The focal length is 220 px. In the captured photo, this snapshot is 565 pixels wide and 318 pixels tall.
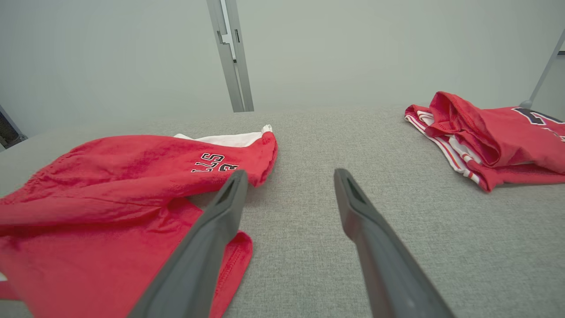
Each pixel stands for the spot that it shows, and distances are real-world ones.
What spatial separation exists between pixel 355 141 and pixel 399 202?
11.9 centimetres

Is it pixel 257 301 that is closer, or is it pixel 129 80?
pixel 257 301

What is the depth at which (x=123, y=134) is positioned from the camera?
0.41m

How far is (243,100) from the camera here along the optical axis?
77.0 cm

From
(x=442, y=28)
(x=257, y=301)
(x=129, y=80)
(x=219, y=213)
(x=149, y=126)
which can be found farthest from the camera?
(x=129, y=80)

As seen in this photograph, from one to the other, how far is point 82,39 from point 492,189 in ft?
3.53

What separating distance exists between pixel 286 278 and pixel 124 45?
859mm

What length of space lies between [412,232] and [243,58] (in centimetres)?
67.0

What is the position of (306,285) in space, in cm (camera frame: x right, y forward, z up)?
(1.9, 17.0, -10.1)

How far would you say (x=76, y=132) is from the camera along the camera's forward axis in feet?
1.50

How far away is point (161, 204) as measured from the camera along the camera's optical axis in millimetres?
211

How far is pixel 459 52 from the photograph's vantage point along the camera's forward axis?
0.63 meters

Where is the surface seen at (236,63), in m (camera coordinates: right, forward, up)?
(-0.148, 0.702, 0.303)

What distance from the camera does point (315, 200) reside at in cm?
23.3

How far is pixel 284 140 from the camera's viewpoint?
1.106 ft

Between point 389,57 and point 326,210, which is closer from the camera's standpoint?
point 326,210

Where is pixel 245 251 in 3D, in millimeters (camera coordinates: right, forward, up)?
(-33, 191, -83)

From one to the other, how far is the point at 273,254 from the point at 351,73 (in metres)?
0.65

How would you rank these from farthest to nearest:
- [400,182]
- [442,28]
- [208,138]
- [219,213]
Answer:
[442,28]
[208,138]
[400,182]
[219,213]

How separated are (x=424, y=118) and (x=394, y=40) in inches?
16.18

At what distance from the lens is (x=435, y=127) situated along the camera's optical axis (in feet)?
0.97

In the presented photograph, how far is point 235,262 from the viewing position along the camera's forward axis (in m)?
0.18
